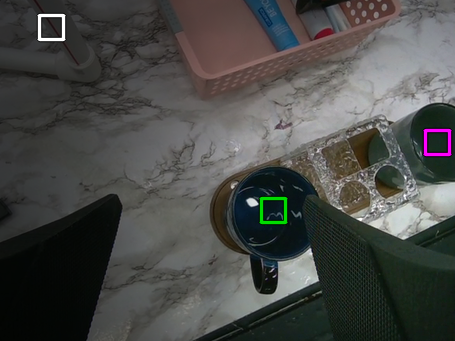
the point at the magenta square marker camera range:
38 centimeters
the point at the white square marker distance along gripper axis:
19 centimeters
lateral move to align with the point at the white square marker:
left: 15 centimeters
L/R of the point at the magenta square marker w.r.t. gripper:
right
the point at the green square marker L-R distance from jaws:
right: 6 centimeters
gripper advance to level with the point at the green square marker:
11 centimeters
